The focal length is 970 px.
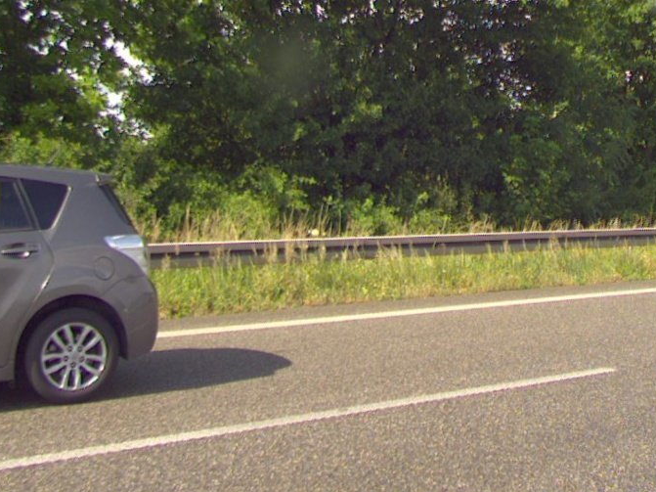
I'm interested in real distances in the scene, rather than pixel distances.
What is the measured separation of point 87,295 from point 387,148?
12.4m

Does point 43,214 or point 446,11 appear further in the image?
point 446,11

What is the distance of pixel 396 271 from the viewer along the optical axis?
1358cm

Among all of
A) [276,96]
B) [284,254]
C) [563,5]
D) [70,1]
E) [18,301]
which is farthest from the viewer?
[563,5]

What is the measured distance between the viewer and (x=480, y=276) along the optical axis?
14.1 meters

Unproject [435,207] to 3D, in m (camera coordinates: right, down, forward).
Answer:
(1.99, -0.67, 17.75)

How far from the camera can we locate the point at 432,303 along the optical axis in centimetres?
1201

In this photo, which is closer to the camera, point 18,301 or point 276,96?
point 18,301

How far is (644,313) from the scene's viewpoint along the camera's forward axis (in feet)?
36.0

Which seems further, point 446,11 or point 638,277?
point 446,11

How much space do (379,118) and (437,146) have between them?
1.34 m

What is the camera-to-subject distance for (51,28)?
741 inches

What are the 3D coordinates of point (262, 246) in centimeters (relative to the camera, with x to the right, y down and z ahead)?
(-84, -1, 1275)

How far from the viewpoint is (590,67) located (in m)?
23.6

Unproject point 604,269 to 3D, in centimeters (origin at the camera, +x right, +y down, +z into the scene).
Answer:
(444, 36, 1535)

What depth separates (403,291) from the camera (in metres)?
13.3

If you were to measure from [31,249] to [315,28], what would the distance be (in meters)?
11.7

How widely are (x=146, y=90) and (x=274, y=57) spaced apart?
239 centimetres

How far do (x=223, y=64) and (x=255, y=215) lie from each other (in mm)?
2722

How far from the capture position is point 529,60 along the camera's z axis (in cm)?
2046

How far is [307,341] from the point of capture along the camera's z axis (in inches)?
357

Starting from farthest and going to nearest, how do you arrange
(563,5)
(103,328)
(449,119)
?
(449,119)
(563,5)
(103,328)

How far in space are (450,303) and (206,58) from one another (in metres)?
8.20
